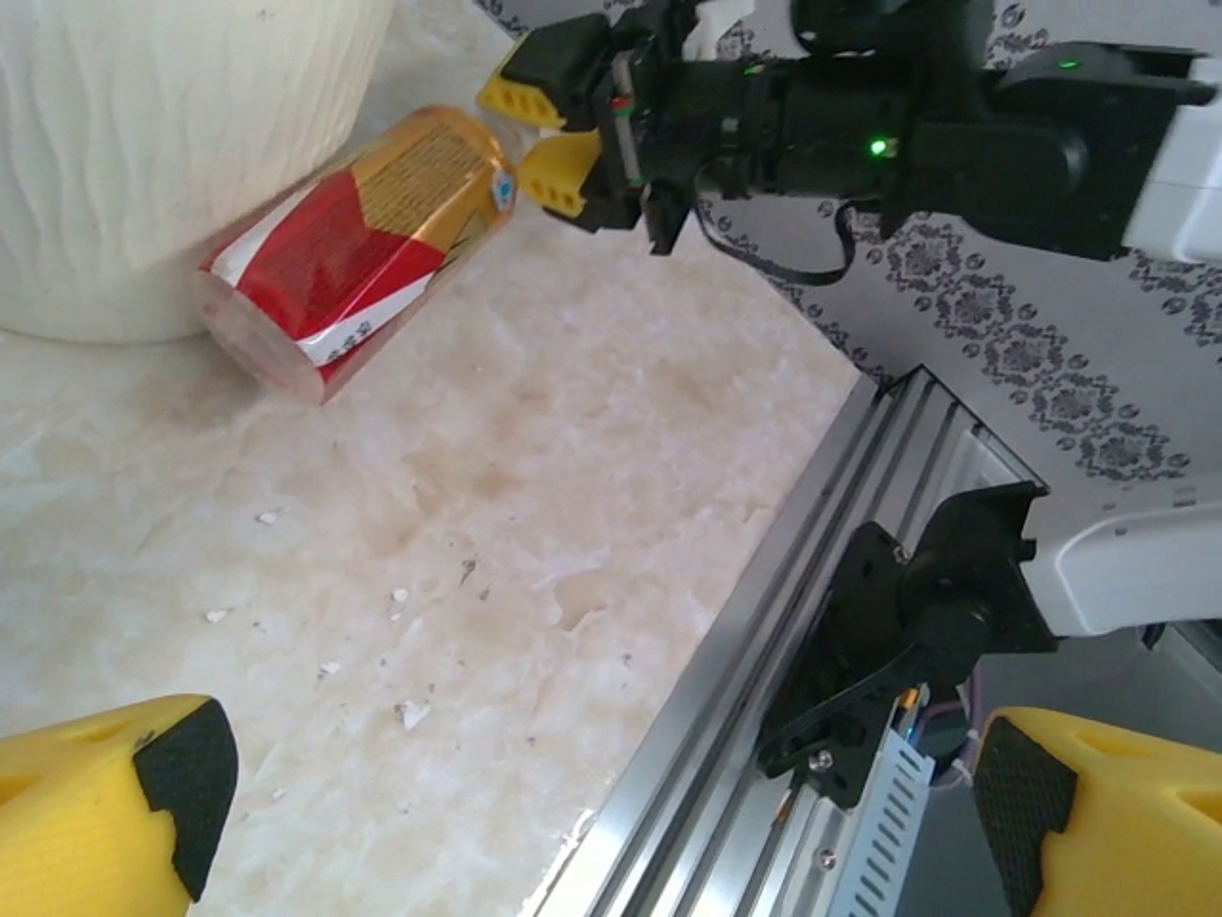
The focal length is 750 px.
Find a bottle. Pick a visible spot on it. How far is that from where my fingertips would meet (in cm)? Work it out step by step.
Where the fingertips would meet: at (604, 739), depth: about 9.4 cm
Bottle: at (302, 297), depth: about 28.8 cm
Ahead = object depth - fingertip depth = 28.8 - 9.4 = 19.4 cm
Right of the fingertips: about -11.4 cm
Down from the fingertips: about -9.9 cm
Total distance = sqrt(ahead^2 + right^2 + down^2) = sqrt(19.4^2 + (-11.4)^2 + (-9.9)^2) = 24.6 cm
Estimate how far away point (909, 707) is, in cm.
49.6
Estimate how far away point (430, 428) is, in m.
0.421
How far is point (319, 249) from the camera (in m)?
0.295
